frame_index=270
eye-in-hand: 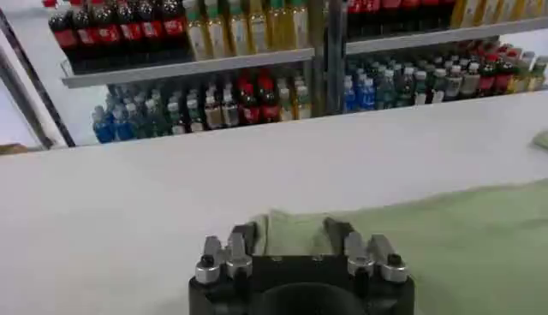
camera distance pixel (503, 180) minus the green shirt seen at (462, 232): 2 inches
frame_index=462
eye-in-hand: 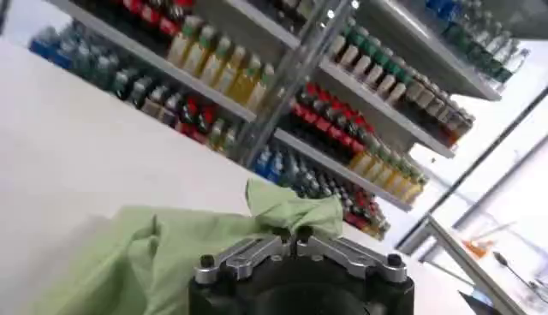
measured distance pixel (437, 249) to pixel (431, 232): 58 inches
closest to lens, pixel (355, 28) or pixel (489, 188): pixel (355, 28)
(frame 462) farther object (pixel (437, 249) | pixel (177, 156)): pixel (437, 249)
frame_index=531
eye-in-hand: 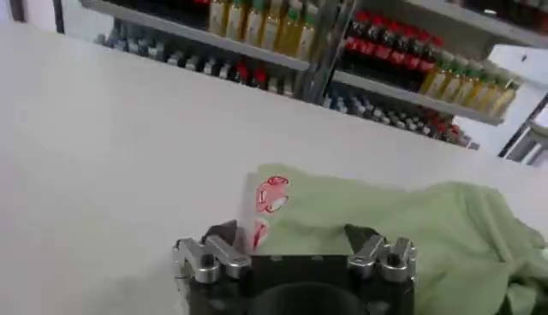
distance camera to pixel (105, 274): 7 inches
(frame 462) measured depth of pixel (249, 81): 48 inches
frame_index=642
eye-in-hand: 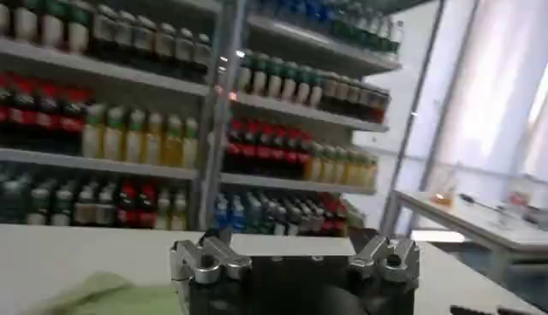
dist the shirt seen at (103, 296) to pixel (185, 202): 37 inches
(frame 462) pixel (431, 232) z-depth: 53 inches
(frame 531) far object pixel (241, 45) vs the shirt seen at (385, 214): pixel (241, 45)
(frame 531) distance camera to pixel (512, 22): 47 inches
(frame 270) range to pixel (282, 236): 9 inches
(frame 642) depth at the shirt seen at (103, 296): 13 inches
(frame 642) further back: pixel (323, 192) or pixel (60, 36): pixel (323, 192)
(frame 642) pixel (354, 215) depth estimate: 62 inches
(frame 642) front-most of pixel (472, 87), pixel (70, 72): pixel (70, 72)
